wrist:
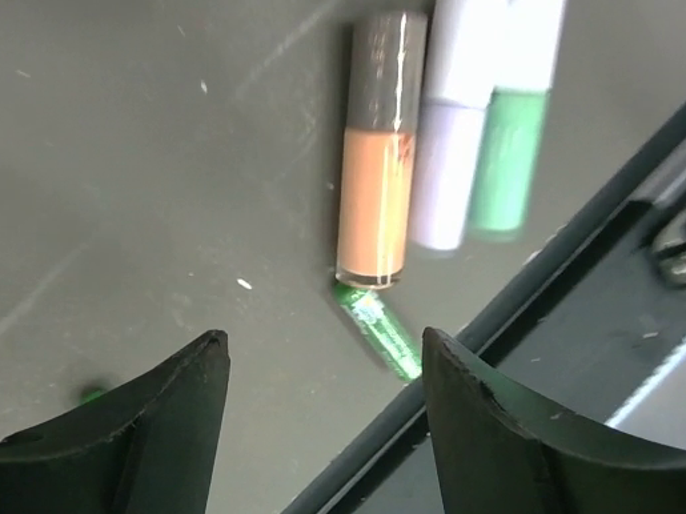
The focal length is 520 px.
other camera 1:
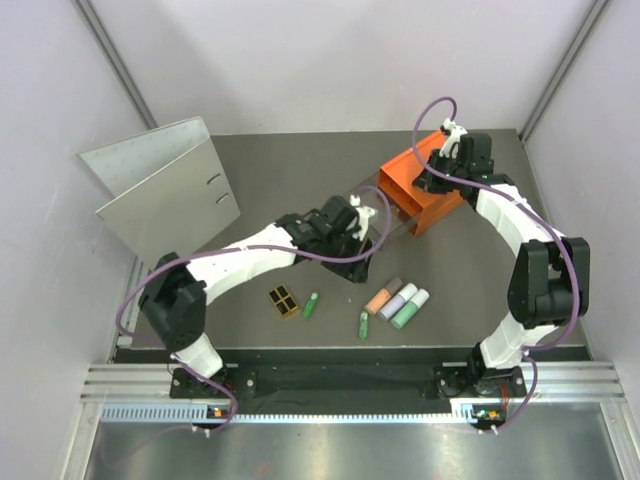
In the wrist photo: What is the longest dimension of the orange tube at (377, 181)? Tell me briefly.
A ruler laid along the orange tube at (377, 181) would read about 11.9 cm.
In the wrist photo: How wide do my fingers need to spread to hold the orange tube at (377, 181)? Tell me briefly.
Edge to edge, the orange tube at (377, 181) spans 3.1 cm.
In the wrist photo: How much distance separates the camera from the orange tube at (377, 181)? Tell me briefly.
The z-distance from the camera to the orange tube at (377, 181) is 22.7 cm.
